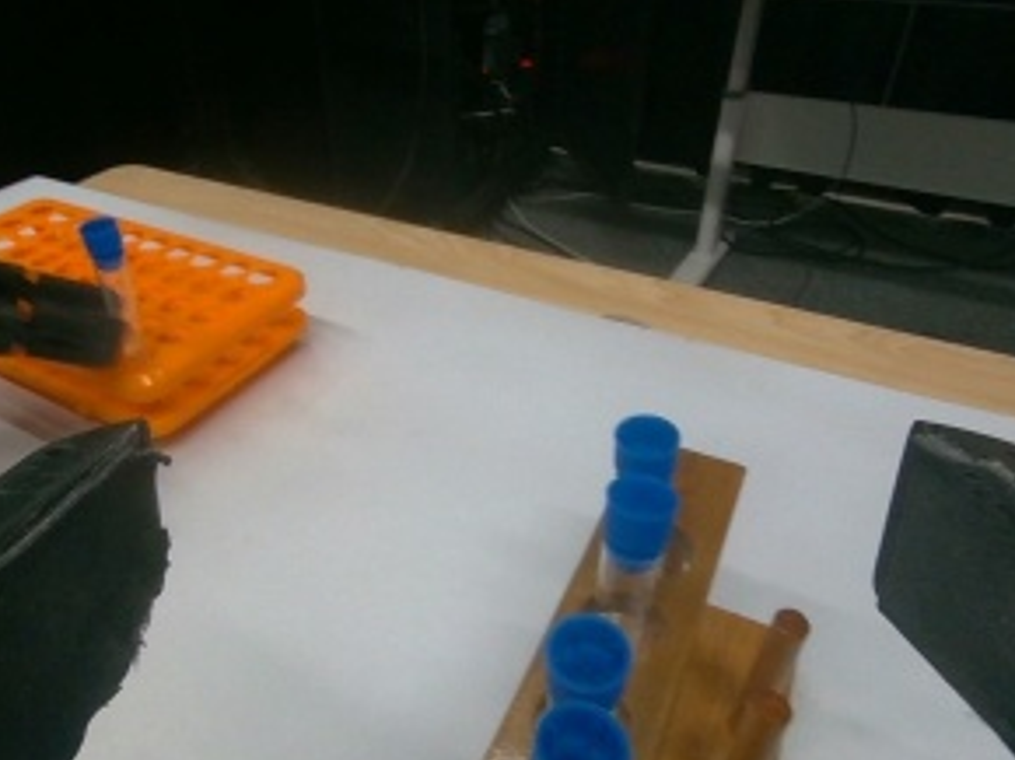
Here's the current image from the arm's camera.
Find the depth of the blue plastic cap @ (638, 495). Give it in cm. 17.6 cm
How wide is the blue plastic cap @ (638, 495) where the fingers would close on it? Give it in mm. 14 mm
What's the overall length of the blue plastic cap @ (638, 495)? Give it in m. 0.021 m
